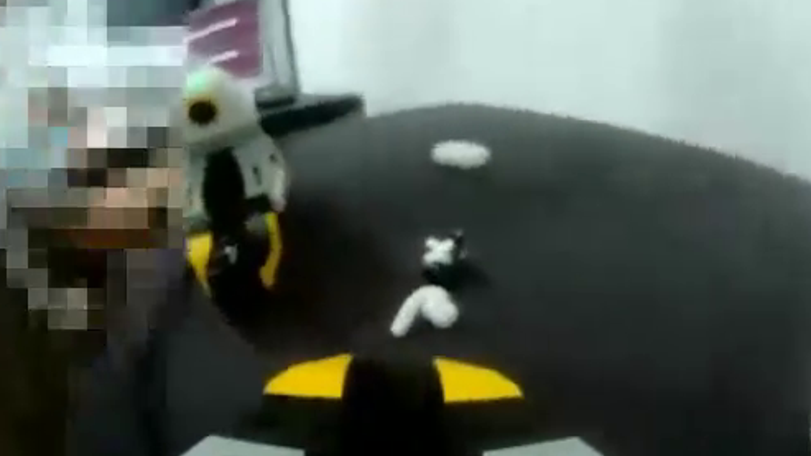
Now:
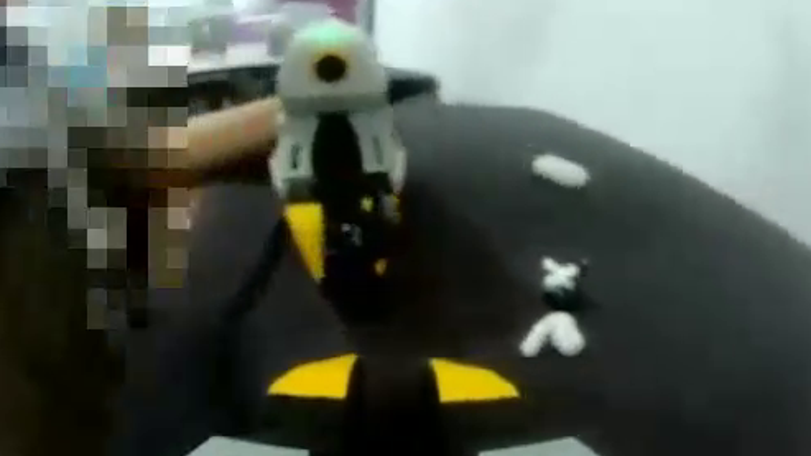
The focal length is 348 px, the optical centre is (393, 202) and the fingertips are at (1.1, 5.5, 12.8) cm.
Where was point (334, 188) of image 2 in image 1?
[220, 217]
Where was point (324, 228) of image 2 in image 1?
[210, 253]
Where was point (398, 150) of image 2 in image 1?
[278, 171]
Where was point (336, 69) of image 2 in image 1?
[207, 113]
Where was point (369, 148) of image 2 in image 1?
[250, 175]
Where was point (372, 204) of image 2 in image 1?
[257, 224]
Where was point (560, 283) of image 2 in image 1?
[437, 258]
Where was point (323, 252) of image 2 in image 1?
[207, 274]
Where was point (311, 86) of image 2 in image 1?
[195, 132]
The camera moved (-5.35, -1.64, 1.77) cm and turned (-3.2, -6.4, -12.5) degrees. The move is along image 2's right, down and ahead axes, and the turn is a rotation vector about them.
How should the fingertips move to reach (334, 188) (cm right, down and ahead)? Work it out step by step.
In image 1: (220, 217)
Lens distortion: too large to triangulate
Depth: about 21.9 cm
Right of the camera = (x - centre x) * depth / focal length = (334 - 393) * 21.9 / 348 = -3.7 cm
Down from the camera = (y - centre y) * depth / focal length = (188 - 202) * 21.9 / 348 = -0.9 cm
Offset = (right, down, depth) - fingertips = (-3.7, -0.9, 21.9) - (1.1, 5.5, 12.8) = (-4.8, -6.4, 9.1) cm
Between the fingers? no
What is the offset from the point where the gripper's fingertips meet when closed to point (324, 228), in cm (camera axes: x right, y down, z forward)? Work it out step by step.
In image 1: (210, 253)
Lens distortion: too large to triangulate
Depth: about 19.3 cm
Right of the camera = (x - centre x) * depth / focal length = (324 - 393) * 19.3 / 348 = -3.8 cm
Down from the camera = (y - centre y) * depth / focal length = (228 - 202) * 19.3 / 348 = 1.4 cm
Offset = (right, down, depth) - fingertips = (-3.8, 1.4, 19.3) - (1.1, 5.5, 12.8) = (-4.9, -4.1, 6.5) cm
Between the fingers? no
